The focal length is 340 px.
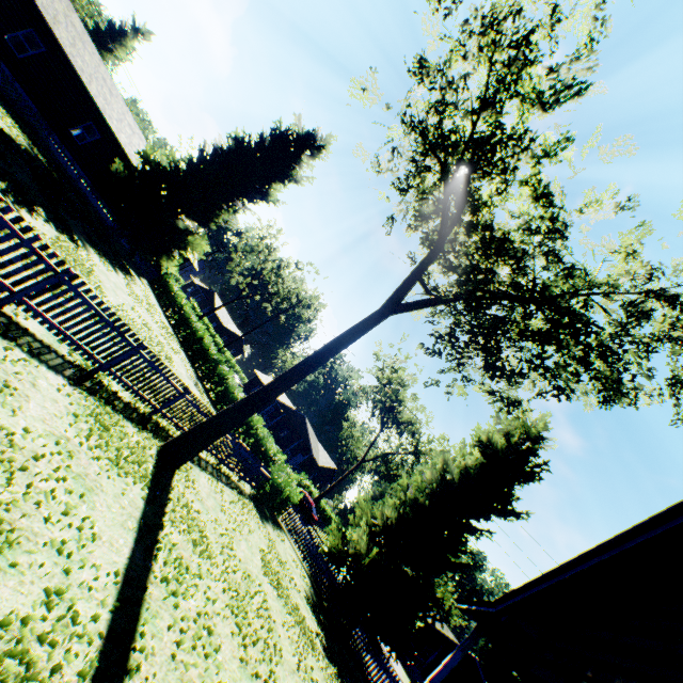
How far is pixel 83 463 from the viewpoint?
5.93m

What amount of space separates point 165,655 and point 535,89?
1746 cm

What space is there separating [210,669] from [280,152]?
31.7 meters

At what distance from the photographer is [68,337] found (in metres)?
7.61

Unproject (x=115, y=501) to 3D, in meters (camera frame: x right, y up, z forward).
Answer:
(-4.06, -2.87, 6.14)

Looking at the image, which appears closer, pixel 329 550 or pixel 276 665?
pixel 276 665

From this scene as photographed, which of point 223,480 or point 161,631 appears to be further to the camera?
point 223,480

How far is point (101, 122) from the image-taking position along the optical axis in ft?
80.6

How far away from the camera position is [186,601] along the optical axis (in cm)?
629

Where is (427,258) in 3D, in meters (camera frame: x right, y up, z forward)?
(3.31, 3.18, 13.14)

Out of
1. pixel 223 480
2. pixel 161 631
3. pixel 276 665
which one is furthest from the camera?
pixel 223 480

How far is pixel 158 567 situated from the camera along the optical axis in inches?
241

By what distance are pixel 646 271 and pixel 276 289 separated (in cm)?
5569

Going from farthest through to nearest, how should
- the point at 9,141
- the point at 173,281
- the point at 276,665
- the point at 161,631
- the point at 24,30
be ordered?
the point at 173,281 > the point at 24,30 > the point at 9,141 > the point at 276,665 > the point at 161,631

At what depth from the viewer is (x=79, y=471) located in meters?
5.70

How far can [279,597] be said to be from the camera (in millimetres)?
11516

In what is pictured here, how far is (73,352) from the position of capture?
26.2 feet

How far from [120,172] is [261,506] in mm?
24110

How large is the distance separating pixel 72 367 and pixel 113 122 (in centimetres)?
2592

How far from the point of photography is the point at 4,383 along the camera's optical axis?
5301 millimetres

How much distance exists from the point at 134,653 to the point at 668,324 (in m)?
16.8

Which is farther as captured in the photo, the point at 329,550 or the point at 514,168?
the point at 329,550

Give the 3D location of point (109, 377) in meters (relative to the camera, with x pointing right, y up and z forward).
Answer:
(-6.03, -0.93, 8.88)
